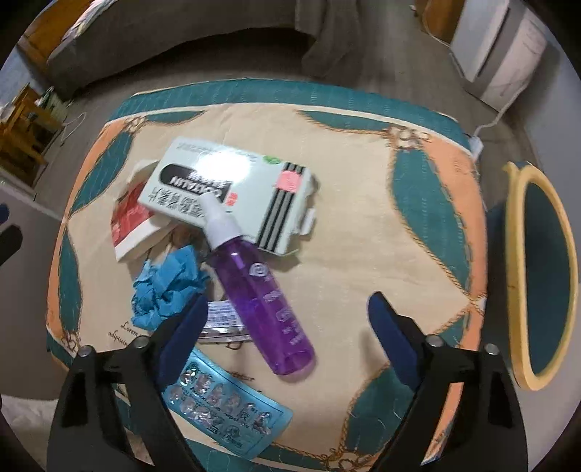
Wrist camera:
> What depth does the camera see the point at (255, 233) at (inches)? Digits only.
5.9
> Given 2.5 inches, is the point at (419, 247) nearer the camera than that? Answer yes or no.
No
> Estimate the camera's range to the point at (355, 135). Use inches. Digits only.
7.2
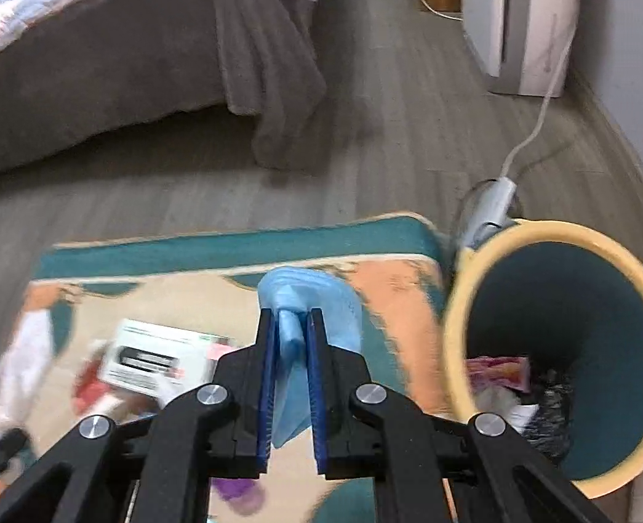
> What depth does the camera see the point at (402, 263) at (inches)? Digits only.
14.3
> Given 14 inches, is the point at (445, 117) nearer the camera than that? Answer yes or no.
No
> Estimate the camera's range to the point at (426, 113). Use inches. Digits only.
33.9
